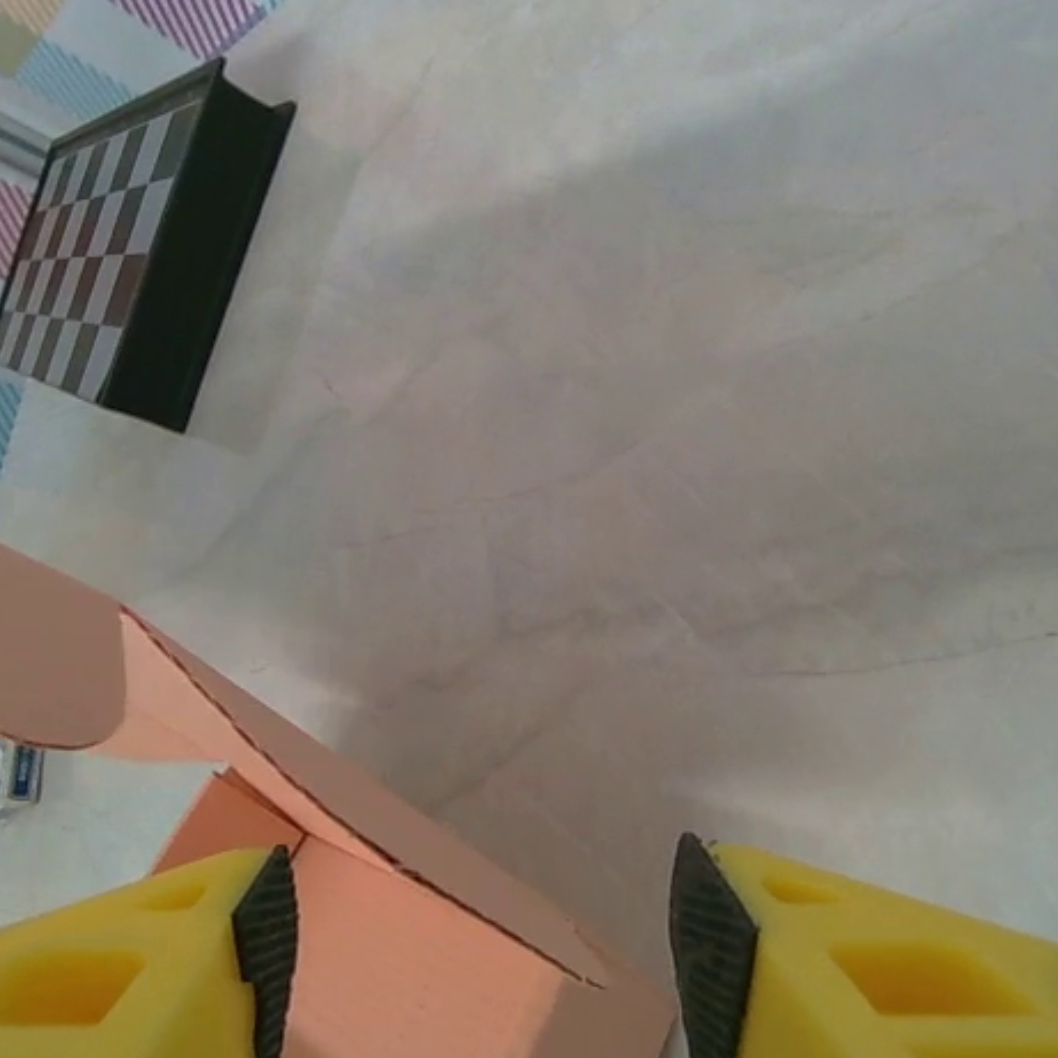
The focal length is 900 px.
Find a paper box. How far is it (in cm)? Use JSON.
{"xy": [411, 976], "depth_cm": 23.6}
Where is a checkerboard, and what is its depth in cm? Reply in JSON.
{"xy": [125, 253], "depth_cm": 47.8}
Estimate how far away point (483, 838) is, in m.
0.238
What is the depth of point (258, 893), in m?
0.081
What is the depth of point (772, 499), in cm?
19.8
